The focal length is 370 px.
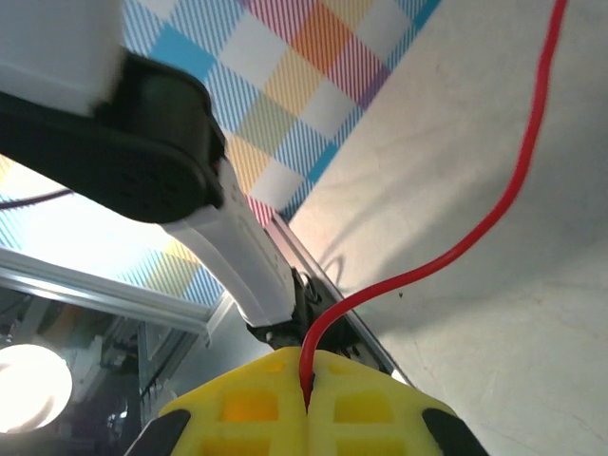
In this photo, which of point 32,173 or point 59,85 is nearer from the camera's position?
point 59,85

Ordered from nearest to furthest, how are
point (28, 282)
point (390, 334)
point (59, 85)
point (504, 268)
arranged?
1. point (59, 85)
2. point (504, 268)
3. point (390, 334)
4. point (28, 282)

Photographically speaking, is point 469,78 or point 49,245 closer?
point 469,78

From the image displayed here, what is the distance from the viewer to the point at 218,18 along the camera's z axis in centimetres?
56.5

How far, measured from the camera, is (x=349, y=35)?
2.147ft

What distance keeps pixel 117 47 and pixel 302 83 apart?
0.52m

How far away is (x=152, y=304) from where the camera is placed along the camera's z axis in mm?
735

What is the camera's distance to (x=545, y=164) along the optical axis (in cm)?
38.9

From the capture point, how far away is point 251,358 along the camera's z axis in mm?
646

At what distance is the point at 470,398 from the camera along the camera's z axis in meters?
0.36

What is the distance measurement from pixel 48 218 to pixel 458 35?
71.1cm

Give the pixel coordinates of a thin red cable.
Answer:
(513, 190)

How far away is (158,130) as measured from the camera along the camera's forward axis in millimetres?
211

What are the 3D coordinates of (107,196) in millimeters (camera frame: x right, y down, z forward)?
(-113, -19, 218)

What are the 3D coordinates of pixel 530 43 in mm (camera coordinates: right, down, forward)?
(287, -231, 459)

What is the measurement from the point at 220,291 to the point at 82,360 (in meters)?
0.76

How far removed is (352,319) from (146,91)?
0.38 m

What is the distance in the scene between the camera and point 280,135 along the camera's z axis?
69.3 centimetres
